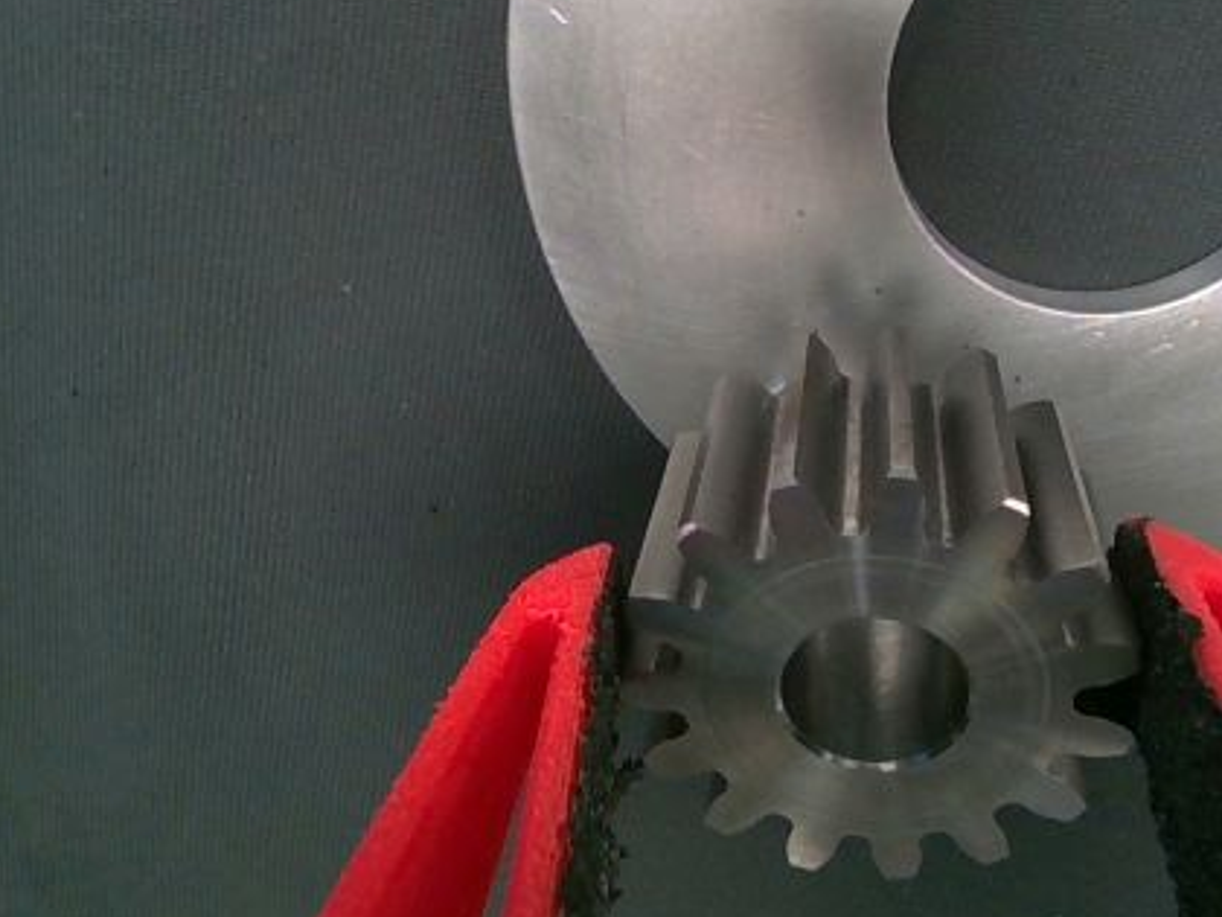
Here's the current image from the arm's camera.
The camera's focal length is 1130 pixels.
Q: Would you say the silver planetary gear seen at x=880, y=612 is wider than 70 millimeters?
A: no
